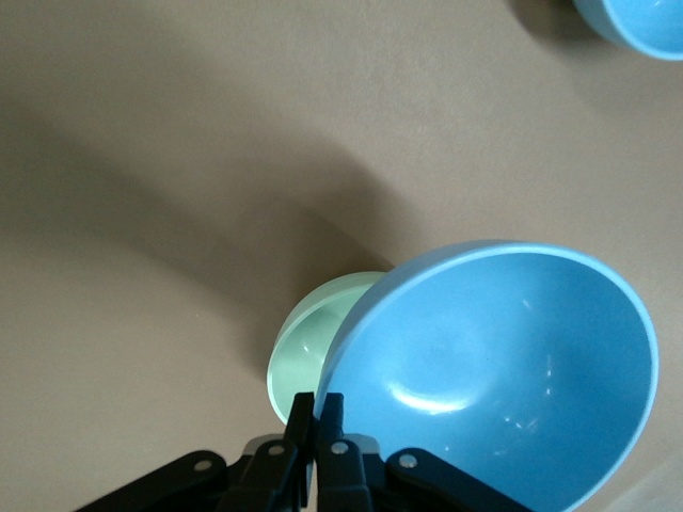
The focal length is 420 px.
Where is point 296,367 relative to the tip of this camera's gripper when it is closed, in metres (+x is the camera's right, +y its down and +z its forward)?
(-0.023, 0.012, 0.123)

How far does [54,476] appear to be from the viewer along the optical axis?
0.328 m

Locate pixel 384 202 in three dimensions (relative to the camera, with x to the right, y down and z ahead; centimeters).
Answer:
(2.7, -3.9, 27.8)

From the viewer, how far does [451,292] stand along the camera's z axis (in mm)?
165

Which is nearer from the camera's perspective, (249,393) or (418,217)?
(418,217)

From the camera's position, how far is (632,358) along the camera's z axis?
5.60 inches

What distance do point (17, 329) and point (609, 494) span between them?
0.616m

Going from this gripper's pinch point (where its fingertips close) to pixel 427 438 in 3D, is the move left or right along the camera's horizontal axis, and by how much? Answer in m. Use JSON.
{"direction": "right", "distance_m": 0.047}

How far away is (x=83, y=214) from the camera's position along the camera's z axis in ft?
0.804

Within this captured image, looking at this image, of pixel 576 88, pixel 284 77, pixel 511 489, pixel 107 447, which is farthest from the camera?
pixel 107 447

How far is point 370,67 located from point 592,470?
8.80 inches

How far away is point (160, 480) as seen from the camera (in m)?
0.103

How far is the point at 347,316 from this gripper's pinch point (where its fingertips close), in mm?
47

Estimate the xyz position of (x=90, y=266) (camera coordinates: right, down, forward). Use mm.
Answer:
(-161, 3, 260)

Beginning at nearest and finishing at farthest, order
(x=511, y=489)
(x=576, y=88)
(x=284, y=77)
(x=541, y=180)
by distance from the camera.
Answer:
1. (x=511, y=489)
2. (x=284, y=77)
3. (x=576, y=88)
4. (x=541, y=180)

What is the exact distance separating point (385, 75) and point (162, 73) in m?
0.125

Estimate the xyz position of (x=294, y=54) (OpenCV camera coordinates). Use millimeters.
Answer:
(-28, -115, 230)

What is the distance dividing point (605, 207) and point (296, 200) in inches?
9.22

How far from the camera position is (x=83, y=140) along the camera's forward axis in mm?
229

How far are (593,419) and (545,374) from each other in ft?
0.073

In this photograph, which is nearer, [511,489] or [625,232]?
[511,489]

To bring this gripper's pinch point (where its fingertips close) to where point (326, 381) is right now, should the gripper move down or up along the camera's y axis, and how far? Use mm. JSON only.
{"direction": "up", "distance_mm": 21}

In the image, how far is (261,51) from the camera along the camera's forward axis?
0.742 feet

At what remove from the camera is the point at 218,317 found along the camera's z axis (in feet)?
0.960

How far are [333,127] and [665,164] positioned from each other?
0.826 ft

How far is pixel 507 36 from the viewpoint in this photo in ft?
0.809

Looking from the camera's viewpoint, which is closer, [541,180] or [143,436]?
[541,180]
